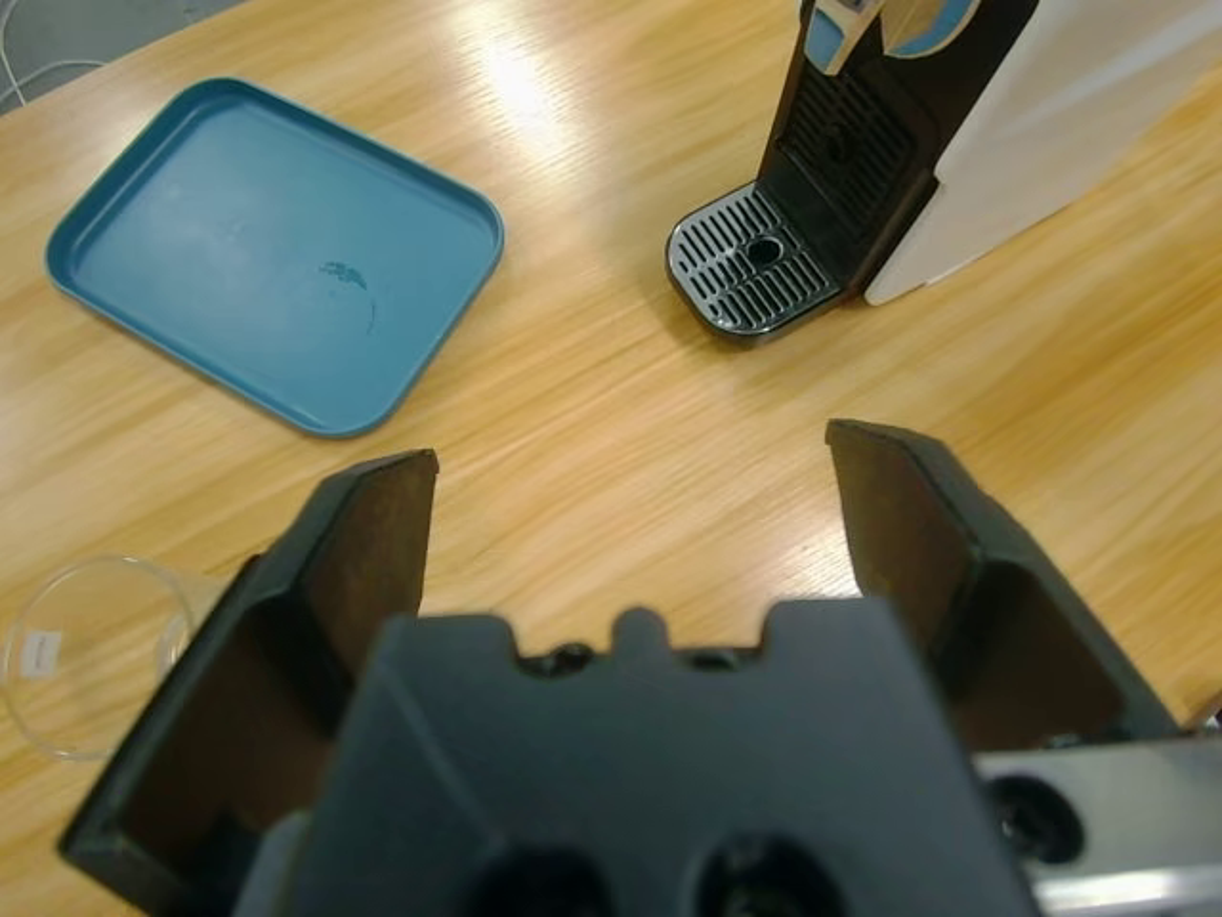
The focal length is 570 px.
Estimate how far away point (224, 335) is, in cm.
31.8
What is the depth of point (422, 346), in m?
0.319
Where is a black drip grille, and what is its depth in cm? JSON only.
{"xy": [739, 266], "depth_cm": 31.2}
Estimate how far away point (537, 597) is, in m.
0.289
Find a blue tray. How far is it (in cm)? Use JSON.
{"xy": [294, 258], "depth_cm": 33.1}
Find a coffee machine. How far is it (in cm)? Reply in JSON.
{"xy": [940, 125], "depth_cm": 20.8}
